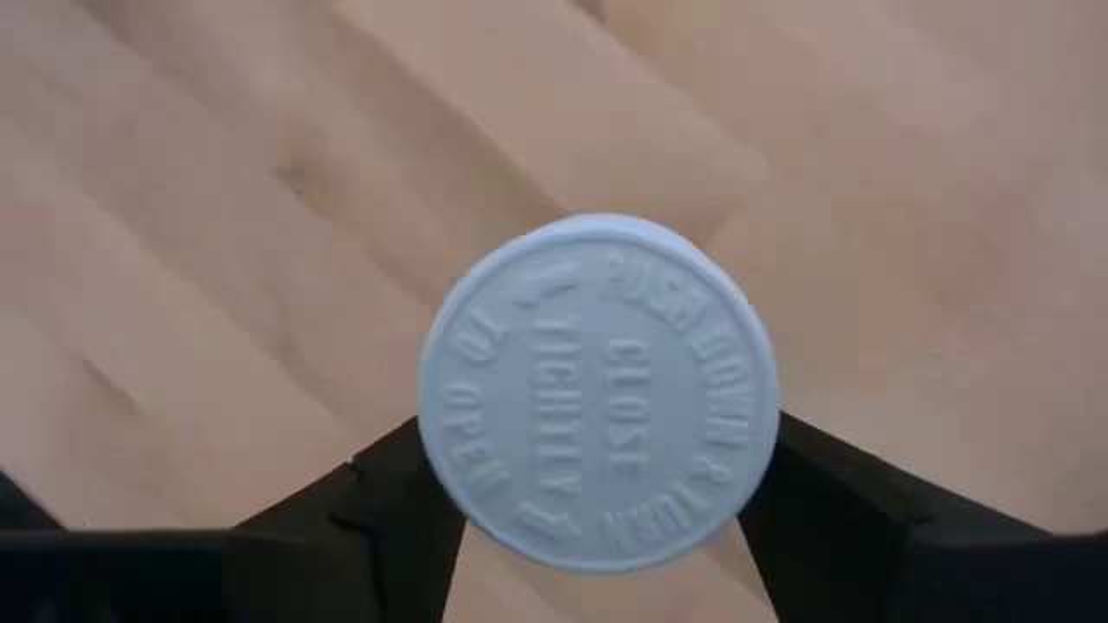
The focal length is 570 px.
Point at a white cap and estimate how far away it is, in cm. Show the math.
Pixel: (598, 371)
Endpoints: (491, 255), (704, 538)
Size in pixels = sqrt((704 - 491)^2 + (538 - 255)^2) = 354 px
Actual size ≈ 4.5 cm
Depth = focal length * actual size / size in pixels = 570 * 4.5 / 354 = 7.2 cm
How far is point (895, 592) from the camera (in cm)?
6.0
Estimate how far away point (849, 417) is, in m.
0.153
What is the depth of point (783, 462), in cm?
8.1
